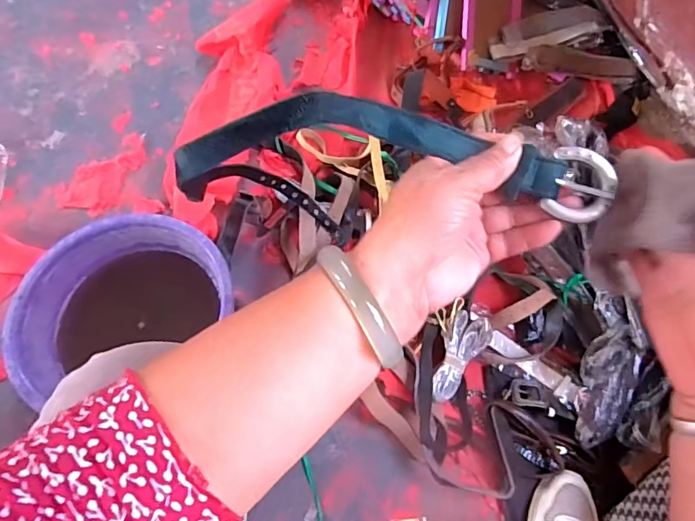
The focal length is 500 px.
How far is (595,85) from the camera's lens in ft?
3.259

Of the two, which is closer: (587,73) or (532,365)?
(532,365)

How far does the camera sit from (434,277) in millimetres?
269

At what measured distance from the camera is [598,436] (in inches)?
28.21

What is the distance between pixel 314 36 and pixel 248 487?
984mm

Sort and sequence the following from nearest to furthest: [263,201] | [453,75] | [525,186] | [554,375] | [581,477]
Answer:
[525,186] → [581,477] → [554,375] → [263,201] → [453,75]

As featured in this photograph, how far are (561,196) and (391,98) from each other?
73.4 cm

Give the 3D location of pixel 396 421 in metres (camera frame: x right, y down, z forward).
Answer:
(0.075, 0.230, 0.731)

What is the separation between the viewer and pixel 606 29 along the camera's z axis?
38.27 inches

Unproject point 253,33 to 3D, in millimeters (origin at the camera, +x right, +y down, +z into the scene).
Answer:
(-183, -455, 989)

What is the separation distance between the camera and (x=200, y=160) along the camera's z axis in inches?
15.01

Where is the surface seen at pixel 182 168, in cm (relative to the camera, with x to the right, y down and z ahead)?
(-12.4, -7.2, 39.3)

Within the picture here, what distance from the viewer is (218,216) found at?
2.713ft

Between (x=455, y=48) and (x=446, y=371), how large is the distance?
59.9 cm

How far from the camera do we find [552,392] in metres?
0.762

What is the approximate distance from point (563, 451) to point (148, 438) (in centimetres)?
67.4

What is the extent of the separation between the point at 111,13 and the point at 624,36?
42.09 inches

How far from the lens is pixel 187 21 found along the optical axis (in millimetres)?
1078

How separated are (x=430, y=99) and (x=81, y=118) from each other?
0.650m

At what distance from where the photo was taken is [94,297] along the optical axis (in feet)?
2.708

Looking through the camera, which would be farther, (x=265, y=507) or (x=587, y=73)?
(x=587, y=73)

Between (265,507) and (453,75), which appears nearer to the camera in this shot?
(265,507)

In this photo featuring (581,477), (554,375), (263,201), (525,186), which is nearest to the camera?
(525,186)
